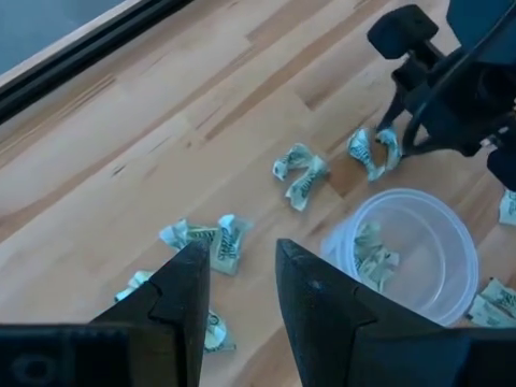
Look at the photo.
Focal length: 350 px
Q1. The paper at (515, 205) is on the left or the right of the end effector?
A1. Right

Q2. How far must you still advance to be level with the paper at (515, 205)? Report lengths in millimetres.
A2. 253 millimetres

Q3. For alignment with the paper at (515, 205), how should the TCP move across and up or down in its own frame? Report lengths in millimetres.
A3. 315 millimetres right and 81 millimetres down

